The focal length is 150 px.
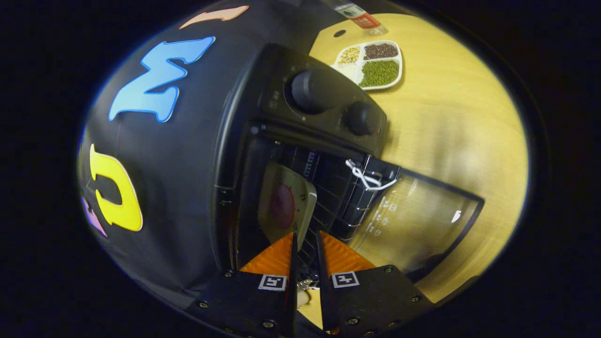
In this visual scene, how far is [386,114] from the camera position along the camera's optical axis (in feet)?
0.599

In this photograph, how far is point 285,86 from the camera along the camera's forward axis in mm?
84

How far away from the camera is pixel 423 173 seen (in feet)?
0.466

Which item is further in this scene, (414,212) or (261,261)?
(414,212)

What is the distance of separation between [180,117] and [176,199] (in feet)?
0.827

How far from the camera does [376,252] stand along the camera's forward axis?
179 mm

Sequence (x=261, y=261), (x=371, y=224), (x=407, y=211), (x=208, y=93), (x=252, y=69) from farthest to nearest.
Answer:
(x=208, y=93) > (x=371, y=224) > (x=407, y=211) > (x=261, y=261) > (x=252, y=69)

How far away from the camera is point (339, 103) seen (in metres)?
0.113

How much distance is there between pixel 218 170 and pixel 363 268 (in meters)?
0.118

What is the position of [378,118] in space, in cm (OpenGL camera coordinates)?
(8.0, 6.4, -13.1)

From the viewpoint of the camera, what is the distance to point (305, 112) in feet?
0.329

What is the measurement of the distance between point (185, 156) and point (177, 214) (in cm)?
20.6

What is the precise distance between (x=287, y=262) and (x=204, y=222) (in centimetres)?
42.8

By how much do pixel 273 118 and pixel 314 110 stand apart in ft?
0.105

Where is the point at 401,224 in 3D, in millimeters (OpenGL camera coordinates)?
(136, -80, -158)

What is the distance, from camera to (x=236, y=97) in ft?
0.234

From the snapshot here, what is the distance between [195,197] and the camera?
343 millimetres

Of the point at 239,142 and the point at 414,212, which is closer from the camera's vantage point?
the point at 239,142

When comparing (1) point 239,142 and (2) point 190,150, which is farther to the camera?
(2) point 190,150

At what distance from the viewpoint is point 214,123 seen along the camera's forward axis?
31.5 centimetres

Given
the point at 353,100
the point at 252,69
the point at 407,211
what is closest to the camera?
the point at 252,69

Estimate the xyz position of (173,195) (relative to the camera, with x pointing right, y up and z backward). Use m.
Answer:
(-0.354, -0.072, -0.300)
